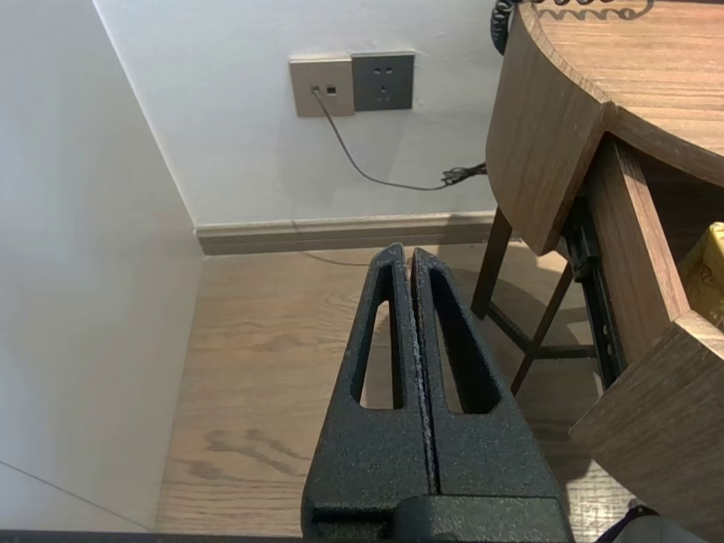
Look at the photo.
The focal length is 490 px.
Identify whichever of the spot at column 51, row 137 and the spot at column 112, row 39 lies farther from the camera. The spot at column 112, row 39
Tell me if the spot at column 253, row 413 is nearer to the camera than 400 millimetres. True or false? False
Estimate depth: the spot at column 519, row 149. About 392 millimetres
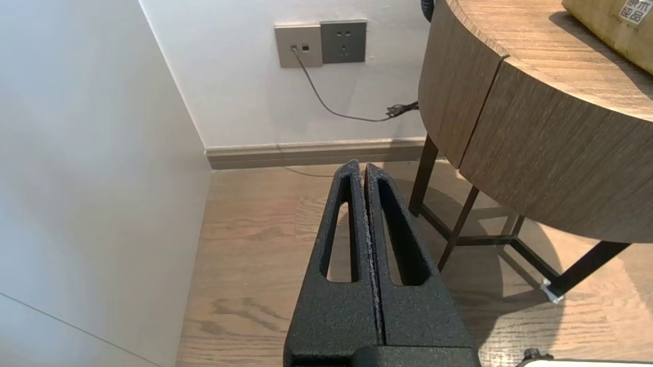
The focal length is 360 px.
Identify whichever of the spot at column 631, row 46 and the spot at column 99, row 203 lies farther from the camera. The spot at column 99, row 203
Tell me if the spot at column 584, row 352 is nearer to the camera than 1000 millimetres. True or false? True
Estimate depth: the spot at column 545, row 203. About 346 millimetres
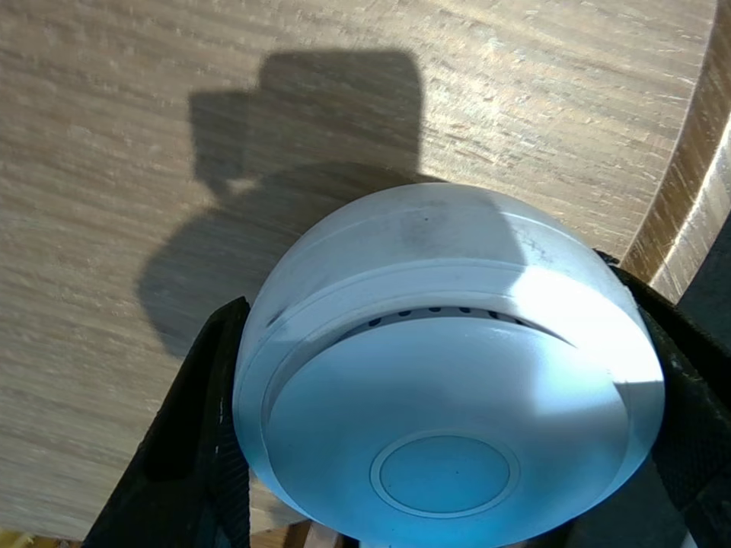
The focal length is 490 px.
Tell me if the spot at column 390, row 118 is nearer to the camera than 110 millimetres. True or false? False
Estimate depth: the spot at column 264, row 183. About 147 millimetres
